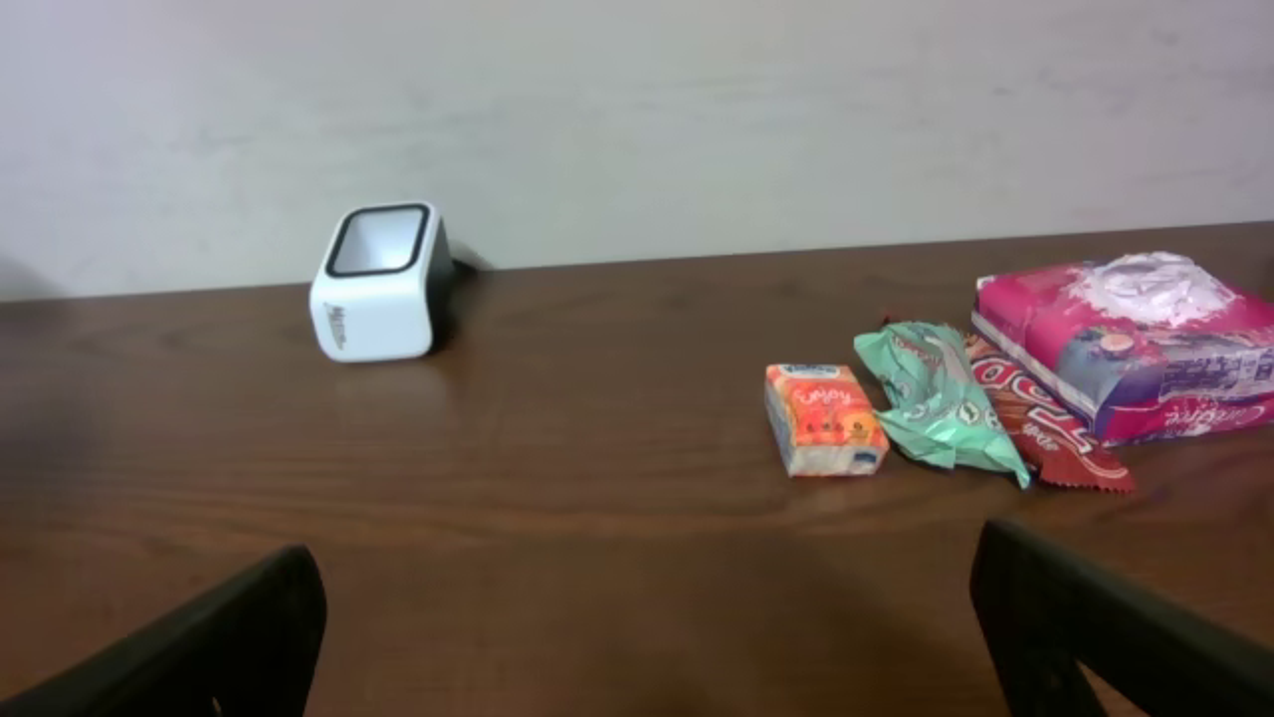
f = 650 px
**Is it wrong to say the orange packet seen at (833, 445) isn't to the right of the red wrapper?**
no

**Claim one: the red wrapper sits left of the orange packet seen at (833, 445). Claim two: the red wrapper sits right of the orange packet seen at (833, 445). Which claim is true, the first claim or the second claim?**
the second claim

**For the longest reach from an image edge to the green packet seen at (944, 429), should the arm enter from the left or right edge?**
left

